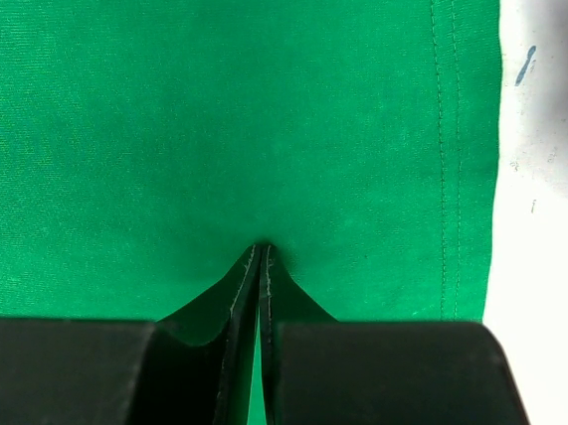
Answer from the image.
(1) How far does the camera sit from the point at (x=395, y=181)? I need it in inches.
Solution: Roughly 5.5 inches.
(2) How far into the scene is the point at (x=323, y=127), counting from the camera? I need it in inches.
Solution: Roughly 5.1 inches.
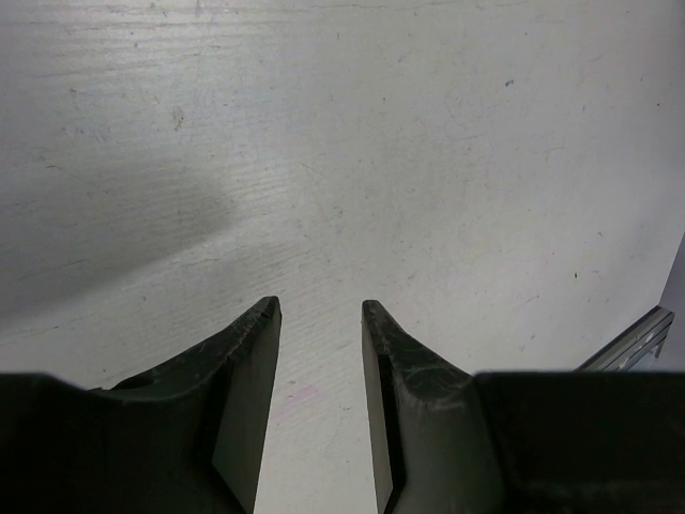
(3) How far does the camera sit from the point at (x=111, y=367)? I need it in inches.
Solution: Roughly 6.9 inches.
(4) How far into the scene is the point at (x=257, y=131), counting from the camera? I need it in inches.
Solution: Roughly 6.8 inches.
